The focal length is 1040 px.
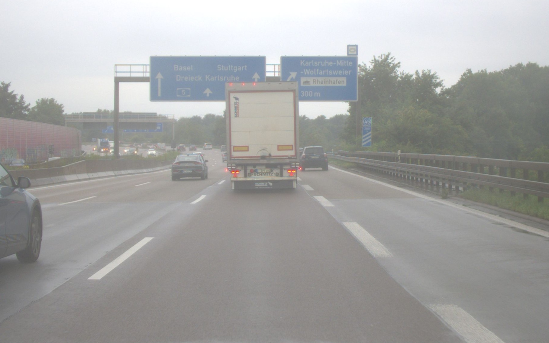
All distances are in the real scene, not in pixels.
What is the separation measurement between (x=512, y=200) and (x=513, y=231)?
6606mm

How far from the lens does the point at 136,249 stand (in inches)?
645

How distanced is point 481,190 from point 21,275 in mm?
19913

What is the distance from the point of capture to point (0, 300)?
35.1ft

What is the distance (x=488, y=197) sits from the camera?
1111 inches

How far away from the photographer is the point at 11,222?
485 inches

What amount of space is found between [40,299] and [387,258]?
18.5 feet

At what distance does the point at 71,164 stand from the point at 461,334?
54.1 m

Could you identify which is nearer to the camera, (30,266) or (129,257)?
(30,266)

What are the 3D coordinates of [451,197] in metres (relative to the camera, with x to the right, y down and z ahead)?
(5.35, 0.78, 31.31)

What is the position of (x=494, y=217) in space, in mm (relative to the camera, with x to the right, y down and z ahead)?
(4932, 1030, 23255)

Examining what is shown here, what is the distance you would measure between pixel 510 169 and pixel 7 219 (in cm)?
1799

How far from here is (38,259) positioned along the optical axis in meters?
15.0

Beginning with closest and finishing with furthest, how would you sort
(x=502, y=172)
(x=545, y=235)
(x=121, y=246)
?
(x=121, y=246) < (x=545, y=235) < (x=502, y=172)

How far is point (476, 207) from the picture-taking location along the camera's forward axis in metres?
26.8

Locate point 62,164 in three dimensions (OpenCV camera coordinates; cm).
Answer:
(-1118, -35, 5456)

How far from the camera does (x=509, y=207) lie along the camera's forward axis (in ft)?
82.1

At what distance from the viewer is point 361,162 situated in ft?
237

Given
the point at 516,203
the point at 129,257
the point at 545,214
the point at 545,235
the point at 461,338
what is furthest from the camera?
the point at 516,203

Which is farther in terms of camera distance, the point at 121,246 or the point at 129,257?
the point at 121,246

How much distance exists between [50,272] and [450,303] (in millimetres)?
5411

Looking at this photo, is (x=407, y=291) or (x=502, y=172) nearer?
(x=407, y=291)

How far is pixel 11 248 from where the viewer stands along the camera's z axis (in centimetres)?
1264
